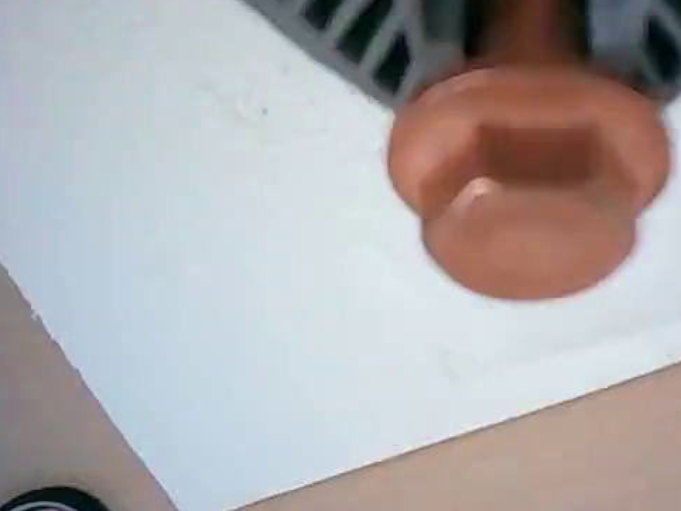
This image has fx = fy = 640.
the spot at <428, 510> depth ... 32 centimetres.
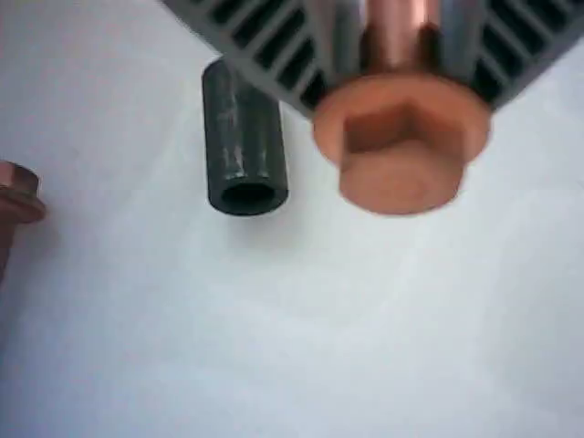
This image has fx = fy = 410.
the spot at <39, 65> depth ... 18 centimetres.
